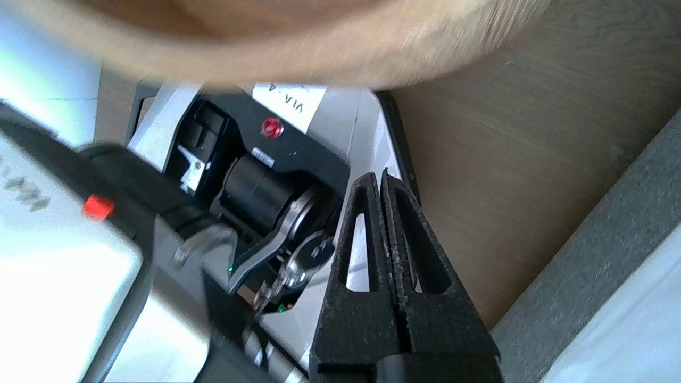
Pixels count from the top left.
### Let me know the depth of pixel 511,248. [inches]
26.0 inches.

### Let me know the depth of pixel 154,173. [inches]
15.2 inches.

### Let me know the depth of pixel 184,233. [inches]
12.8 inches.

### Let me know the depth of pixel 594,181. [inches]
22.8 inches.

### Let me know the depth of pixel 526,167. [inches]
24.3 inches.

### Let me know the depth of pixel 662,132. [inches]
18.8 inches.

